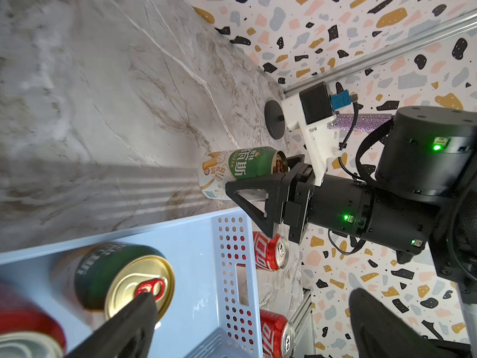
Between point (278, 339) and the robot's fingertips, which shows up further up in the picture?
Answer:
the robot's fingertips
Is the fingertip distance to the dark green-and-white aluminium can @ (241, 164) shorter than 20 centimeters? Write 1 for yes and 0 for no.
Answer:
1
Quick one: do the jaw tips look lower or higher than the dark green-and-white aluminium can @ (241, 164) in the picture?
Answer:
lower
